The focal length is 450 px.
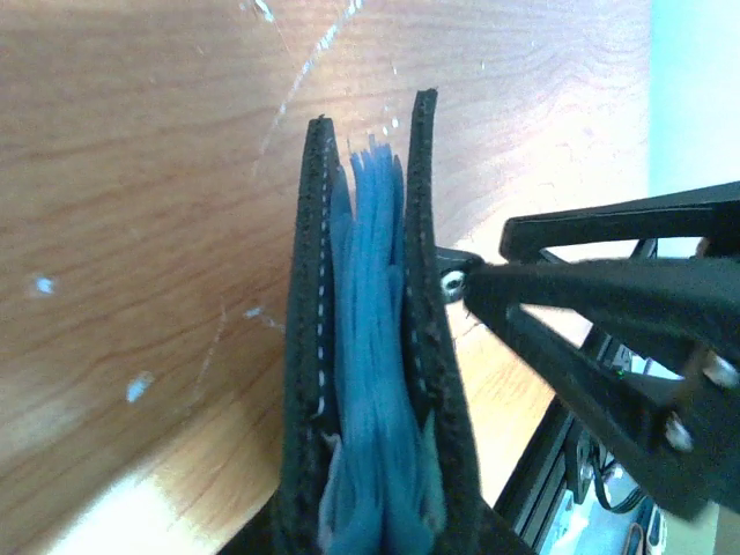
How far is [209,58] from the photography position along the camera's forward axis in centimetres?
10.0

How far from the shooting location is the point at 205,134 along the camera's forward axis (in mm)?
101

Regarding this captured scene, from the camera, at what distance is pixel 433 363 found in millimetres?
61

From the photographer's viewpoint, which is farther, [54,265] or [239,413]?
[239,413]

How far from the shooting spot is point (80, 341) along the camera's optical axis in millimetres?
84

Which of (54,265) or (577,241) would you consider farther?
(577,241)

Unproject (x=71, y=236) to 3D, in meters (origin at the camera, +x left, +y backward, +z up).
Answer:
(0.054, -0.082, 0.008)

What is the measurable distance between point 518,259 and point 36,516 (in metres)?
0.149

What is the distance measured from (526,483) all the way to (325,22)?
29.1 cm

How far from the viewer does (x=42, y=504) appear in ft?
0.267

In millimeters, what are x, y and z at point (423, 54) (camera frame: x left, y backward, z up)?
(-21, -163, 81)

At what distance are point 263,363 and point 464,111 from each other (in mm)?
135

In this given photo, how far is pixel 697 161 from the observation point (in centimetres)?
54.5

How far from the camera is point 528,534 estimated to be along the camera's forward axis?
0.970ft

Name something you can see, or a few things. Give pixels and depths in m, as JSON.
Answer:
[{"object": "black folding card holder", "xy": [437, 382], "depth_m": 0.060}]

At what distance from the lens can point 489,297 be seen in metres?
0.130

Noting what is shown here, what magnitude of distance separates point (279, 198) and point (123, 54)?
46 millimetres

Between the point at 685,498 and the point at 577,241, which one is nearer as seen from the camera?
the point at 685,498
